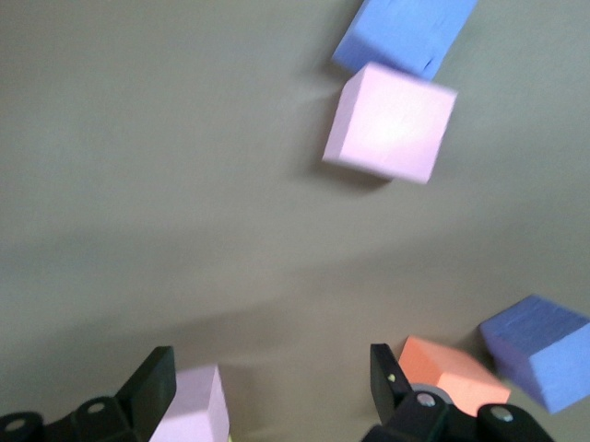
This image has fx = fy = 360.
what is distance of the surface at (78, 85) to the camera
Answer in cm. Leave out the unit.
25.1
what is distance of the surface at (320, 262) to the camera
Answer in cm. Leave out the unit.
29.5
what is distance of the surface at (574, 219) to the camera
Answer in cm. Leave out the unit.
32.0
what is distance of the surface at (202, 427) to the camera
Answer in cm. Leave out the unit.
23.5
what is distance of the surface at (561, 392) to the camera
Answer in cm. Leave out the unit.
27.9
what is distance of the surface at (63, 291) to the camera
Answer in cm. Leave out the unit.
27.3
